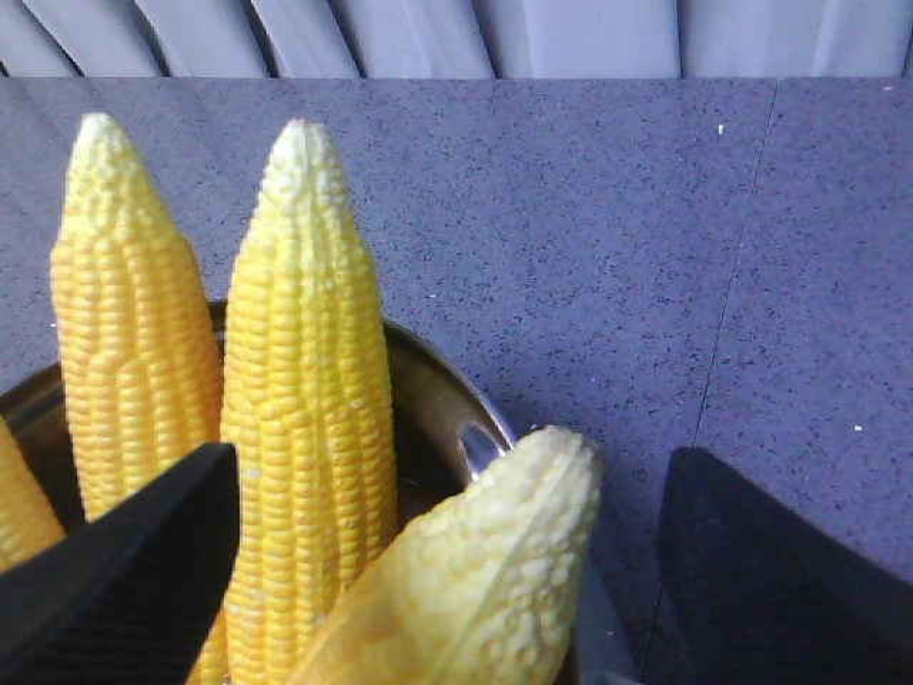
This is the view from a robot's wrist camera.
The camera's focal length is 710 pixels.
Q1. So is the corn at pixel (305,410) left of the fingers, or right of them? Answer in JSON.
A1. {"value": "left"}

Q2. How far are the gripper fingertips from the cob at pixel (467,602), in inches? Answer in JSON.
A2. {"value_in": 0.7}

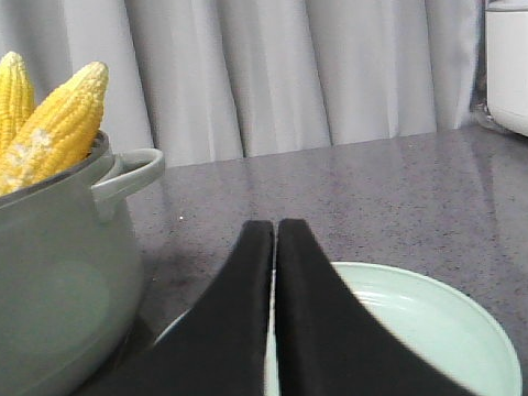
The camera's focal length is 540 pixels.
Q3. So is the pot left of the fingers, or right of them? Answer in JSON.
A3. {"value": "left"}

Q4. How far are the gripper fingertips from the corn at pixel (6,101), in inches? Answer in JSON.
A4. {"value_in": 14.5}

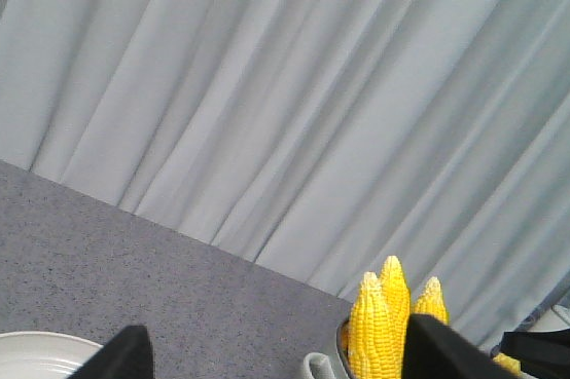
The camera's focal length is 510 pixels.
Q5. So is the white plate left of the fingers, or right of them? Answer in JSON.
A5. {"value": "left"}

